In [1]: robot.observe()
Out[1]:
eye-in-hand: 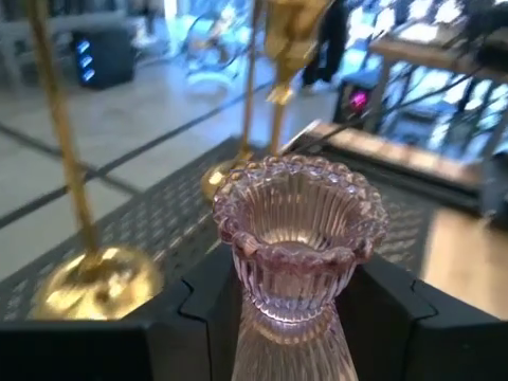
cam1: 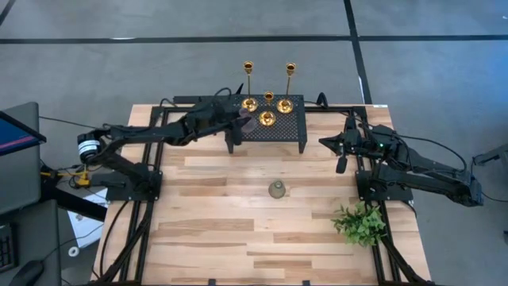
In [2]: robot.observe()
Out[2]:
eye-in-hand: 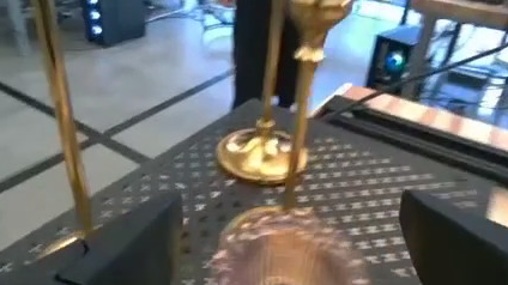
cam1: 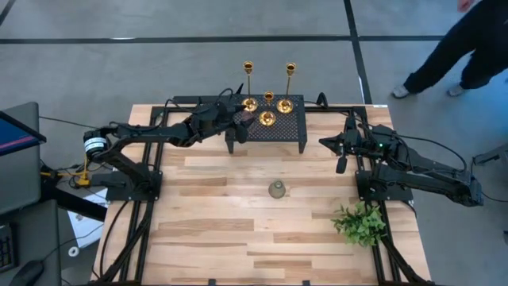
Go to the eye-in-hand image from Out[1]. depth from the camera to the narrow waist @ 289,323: 0.3 feet
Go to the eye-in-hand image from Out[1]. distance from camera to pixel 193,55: 12.6 feet
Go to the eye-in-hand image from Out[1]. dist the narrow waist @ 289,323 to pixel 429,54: 5.9 feet
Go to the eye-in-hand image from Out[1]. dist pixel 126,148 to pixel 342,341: 8.3 feet
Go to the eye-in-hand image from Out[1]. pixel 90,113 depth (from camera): 9.3 feet
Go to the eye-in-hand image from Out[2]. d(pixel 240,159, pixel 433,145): 1.3 feet
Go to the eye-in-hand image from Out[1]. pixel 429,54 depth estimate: 5.1 feet
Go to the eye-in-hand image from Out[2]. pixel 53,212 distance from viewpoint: 5.4 feet
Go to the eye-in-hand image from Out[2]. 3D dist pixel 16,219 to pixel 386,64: 7.0 feet
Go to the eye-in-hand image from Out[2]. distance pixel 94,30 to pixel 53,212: 7.3 feet
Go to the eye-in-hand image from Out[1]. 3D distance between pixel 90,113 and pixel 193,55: 4.9 feet
